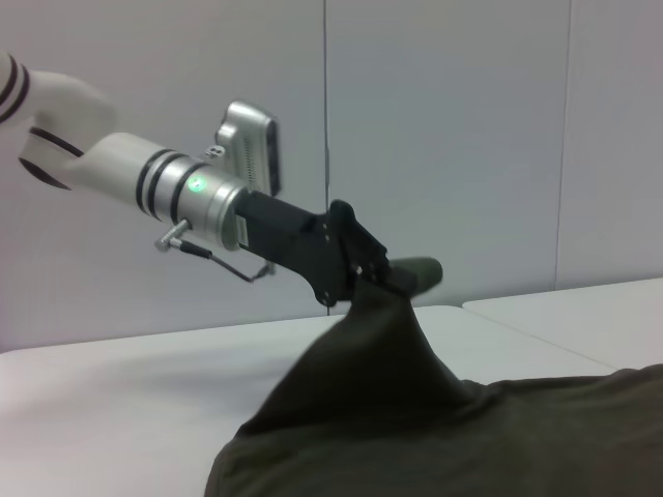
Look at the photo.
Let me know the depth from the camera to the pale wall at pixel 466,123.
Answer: 0.916 metres
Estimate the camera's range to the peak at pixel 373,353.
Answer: 0.489 metres
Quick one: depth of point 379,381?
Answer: 0.500 metres
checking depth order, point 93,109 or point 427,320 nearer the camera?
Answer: Point 93,109
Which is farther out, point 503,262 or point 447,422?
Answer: Point 503,262
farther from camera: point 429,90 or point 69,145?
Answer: Point 429,90
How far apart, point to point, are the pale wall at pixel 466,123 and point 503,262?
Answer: 0.226 metres
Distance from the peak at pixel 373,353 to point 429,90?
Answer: 0.509 metres
